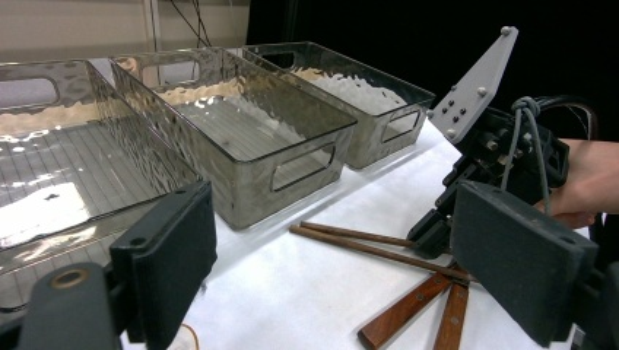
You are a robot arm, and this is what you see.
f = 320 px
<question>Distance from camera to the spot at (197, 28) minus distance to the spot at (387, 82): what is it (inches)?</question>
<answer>The spot at (197, 28) is 32.0 in farther back.</answer>
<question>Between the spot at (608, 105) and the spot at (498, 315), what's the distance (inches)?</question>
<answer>Just about 37.5 in.</answer>
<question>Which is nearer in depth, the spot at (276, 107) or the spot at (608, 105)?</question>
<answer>The closer one is the spot at (276, 107).</answer>
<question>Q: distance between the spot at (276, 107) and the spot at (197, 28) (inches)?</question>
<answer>Around 43.6 in, point to point.</answer>
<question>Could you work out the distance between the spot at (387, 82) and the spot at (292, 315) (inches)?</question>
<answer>Close to 15.1 in.</answer>
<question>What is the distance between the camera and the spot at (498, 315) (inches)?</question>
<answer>I'd say 10.0 in.</answer>
